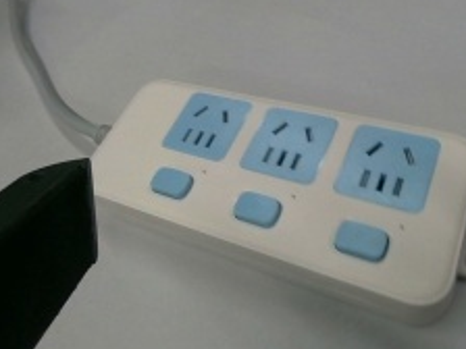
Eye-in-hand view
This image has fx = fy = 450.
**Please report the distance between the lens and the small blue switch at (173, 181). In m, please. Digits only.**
0.194

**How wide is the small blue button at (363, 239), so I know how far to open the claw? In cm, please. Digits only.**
1.2

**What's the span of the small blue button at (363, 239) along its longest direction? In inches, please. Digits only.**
0.7

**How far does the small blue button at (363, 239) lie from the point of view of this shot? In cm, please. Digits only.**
16.1

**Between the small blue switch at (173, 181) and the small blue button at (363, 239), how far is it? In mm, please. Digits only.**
83

